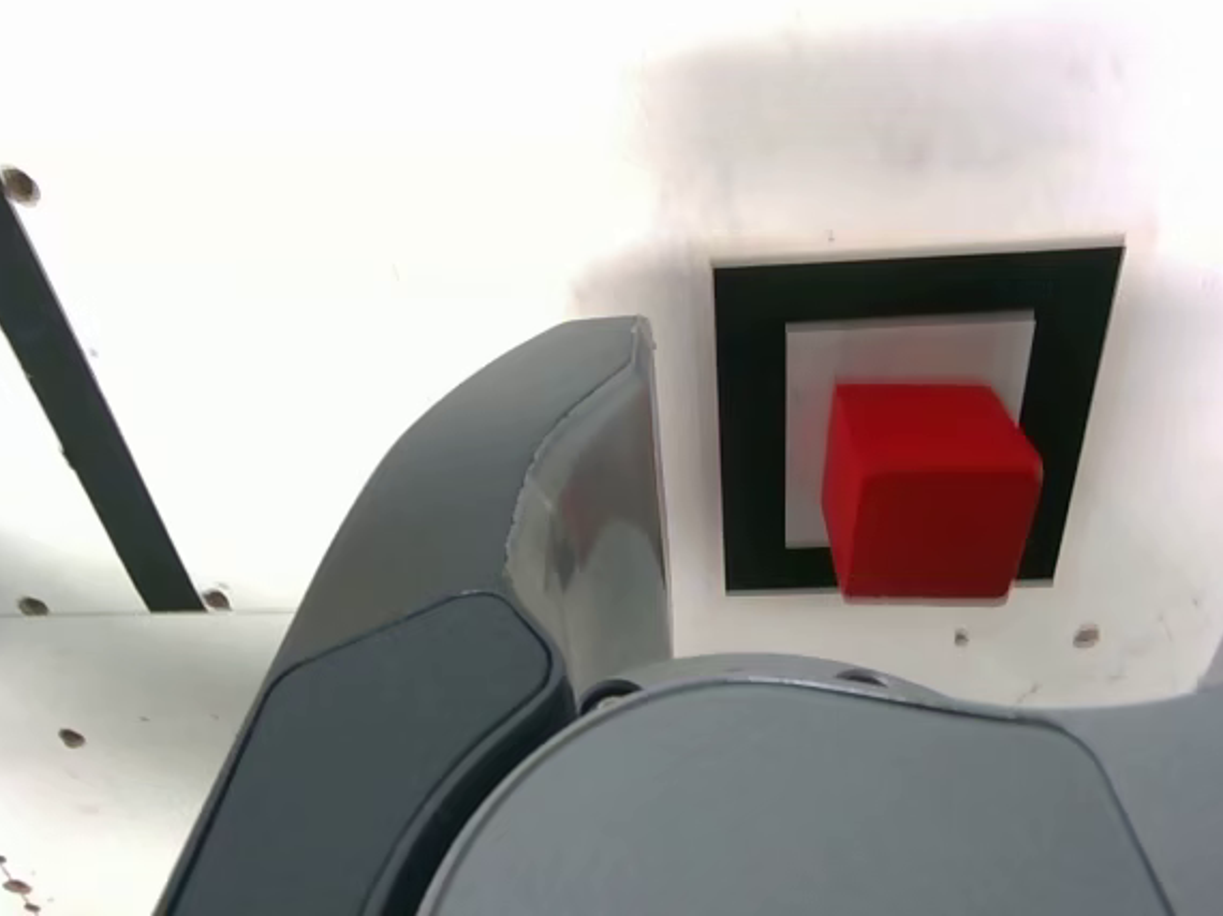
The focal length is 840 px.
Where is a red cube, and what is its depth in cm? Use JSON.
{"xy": [932, 470], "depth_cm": 18.6}
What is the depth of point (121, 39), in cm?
18.5
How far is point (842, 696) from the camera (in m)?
0.061
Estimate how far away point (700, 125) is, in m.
0.187
